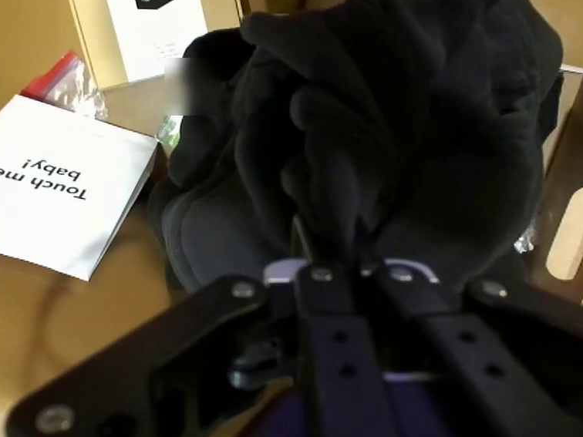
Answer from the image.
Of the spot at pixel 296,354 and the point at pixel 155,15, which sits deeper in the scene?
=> The point at pixel 155,15
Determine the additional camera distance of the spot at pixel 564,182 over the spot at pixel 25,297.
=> Roughly 12.3 cm
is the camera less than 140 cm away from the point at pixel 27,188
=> Yes
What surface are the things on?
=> They are on a smooth, shiny brown surface.
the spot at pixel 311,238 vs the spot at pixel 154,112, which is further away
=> The spot at pixel 154,112
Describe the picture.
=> A dark gripper reaches into a bunched-up black cloth item on a brown surface, with a white card with printed text, a clear plastic bag with a red edge and other small items around it.
